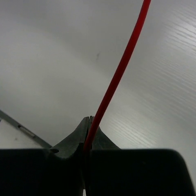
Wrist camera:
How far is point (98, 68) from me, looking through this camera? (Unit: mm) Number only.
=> 251
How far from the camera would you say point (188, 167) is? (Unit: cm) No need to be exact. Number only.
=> 25
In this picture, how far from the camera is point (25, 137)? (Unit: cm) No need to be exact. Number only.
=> 31
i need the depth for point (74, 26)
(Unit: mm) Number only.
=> 248
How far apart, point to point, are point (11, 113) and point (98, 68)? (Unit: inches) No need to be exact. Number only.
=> 8
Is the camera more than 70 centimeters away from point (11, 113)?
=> no
